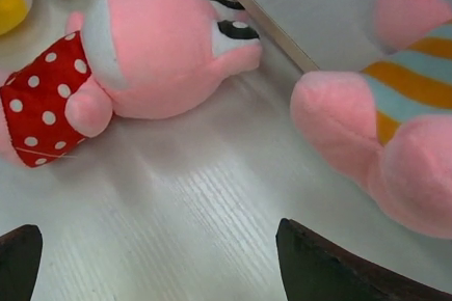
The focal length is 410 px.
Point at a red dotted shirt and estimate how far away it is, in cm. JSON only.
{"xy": [35, 92], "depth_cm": 24.7}
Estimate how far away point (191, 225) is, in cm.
27.5
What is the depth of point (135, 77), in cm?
23.1
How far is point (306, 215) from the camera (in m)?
0.262
